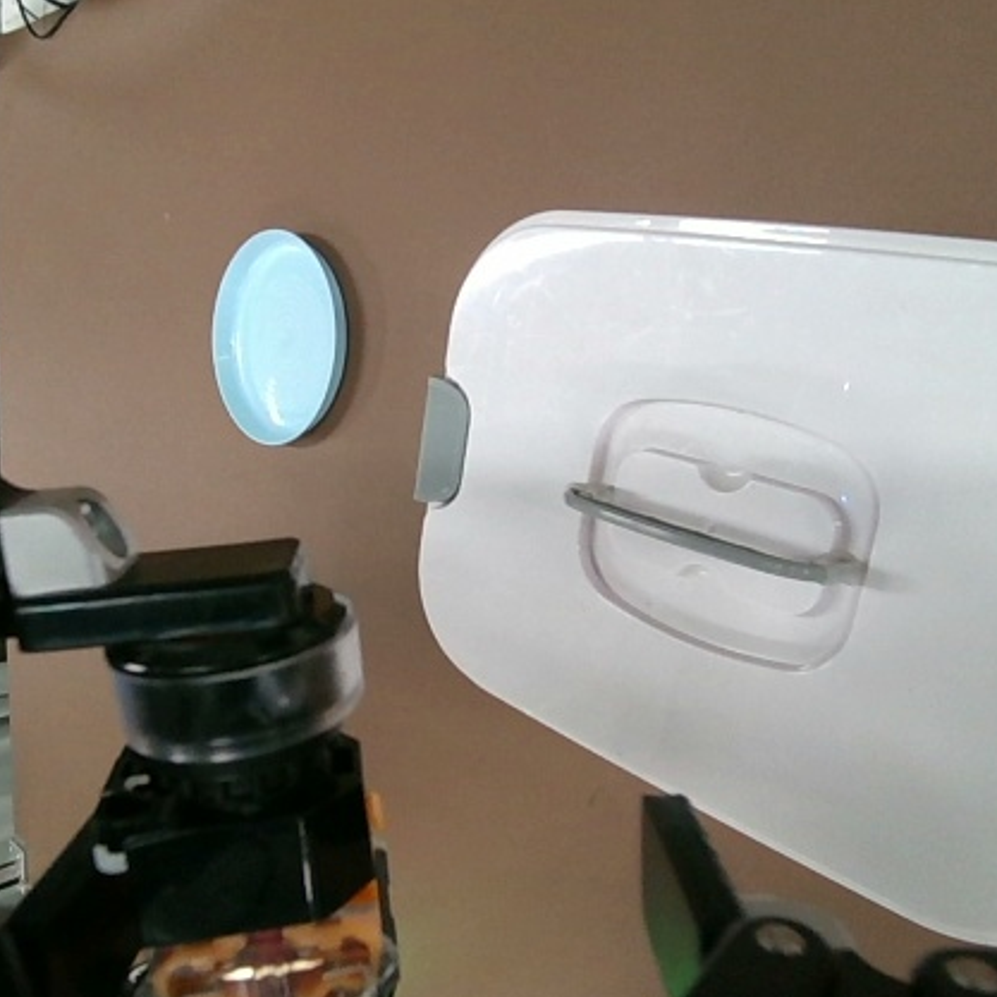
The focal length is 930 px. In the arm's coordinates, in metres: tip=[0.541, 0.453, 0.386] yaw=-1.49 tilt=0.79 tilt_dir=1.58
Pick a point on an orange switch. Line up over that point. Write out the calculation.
Orange switch: at (261, 976)
Where the gripper would land: (886, 612)
Gap right in the picture ≈ 0.026 m (as if seen from straight overhead; perspective puts the point's pixel left of the landing spot)
Gap up in the picture ≈ 0.002 m
Picture right, in the arm's axes = (cos(yaw), sin(yaw)) = (cos(-1.49), sin(-1.49)) = (0.081, -0.997)
Picture up, in the arm's axes = (-sin(yaw), cos(yaw)) = (0.997, 0.081)
Move = gap right · picture right + gap up · picture up = 0.026 · (0.081, -0.997) + 0.002 · (0.997, 0.081) = (0.004, -0.026) m
Goal = tip + move = (0.541, 0.453) + (0.004, -0.026) = (0.545, 0.427) m
Length of the move = √(0.004² + (-0.026)²) = 0.026 m
Already lined up (within 0.02 m)? 0.026 ≥ 0.02, so no
